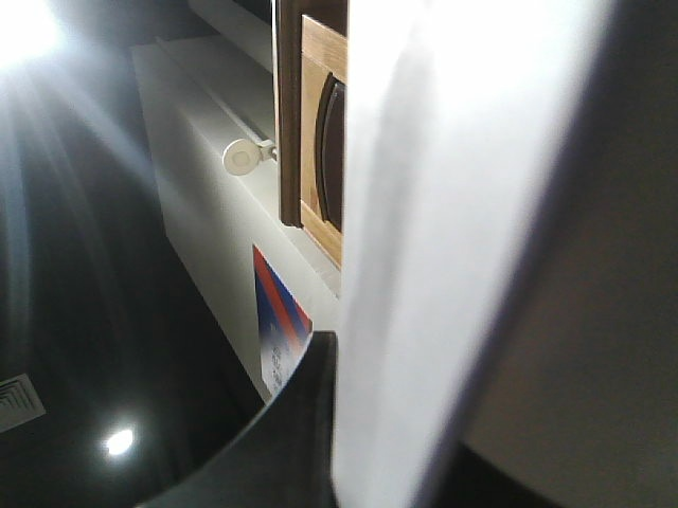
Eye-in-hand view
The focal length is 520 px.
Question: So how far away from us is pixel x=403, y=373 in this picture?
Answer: 8.5 centimetres

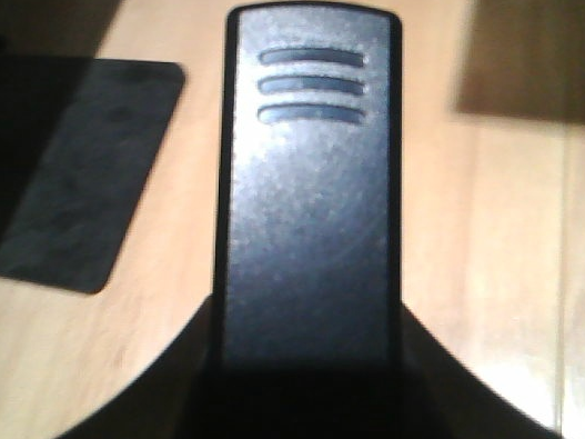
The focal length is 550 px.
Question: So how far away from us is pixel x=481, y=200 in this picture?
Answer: 30.0 centimetres

